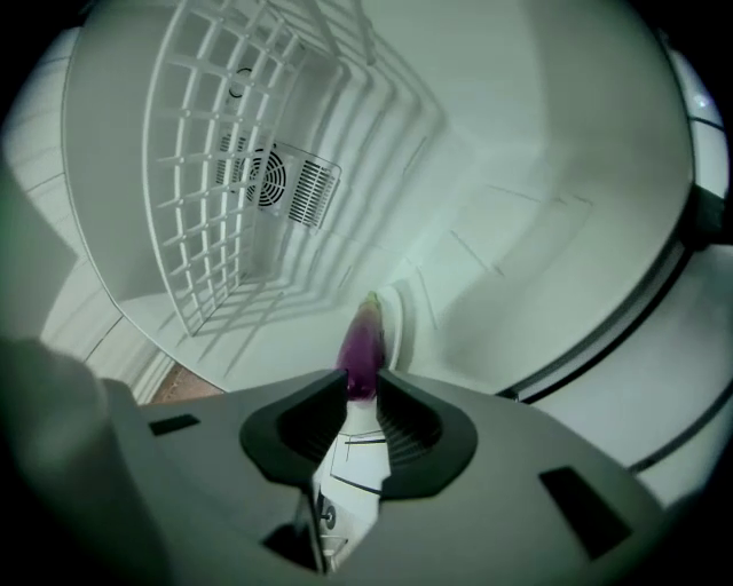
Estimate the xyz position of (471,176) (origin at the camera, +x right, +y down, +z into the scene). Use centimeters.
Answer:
(12.5, -13.3, 16.6)

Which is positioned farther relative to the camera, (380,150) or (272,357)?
(272,357)

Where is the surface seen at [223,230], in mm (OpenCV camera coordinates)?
(-174, -72, 172)

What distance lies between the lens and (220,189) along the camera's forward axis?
13.4cm

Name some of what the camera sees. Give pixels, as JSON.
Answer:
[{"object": "plate", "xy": [397, 319]}, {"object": "eggplant", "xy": [364, 349]}]

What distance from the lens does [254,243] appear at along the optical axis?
267mm

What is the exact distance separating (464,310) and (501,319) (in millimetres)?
33

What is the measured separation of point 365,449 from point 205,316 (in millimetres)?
326

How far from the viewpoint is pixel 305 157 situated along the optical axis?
0.616 ft

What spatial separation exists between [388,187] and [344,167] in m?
0.06

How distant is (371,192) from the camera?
0.21m

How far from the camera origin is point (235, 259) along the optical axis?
226 mm

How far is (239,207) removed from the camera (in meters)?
0.18

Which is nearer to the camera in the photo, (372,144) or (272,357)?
(372,144)

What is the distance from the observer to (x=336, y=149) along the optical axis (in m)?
0.18

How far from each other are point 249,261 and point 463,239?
0.32m

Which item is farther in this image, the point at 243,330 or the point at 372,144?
the point at 243,330

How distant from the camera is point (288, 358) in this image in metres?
0.23
